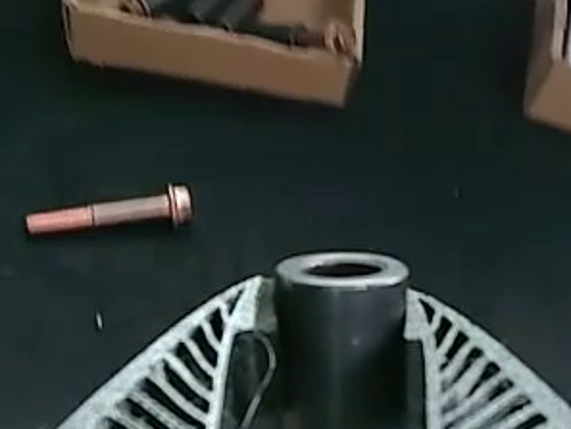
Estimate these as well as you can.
The upright sleeve located at (341, 397) lies at roughly 0.126 metres from the camera.
Measured from the camera, the farther of pixel (481, 370) and pixel (412, 124) is pixel (412, 124).
The depth of pixel (281, 56) is 0.469 metres.
In camera coordinates, pixel (220, 41) has a depth of 0.462 metres.
In this image, the depth of pixel (35, 189) is roughly 0.444 metres.
From the lens, pixel (410, 210) is about 0.462 metres away.
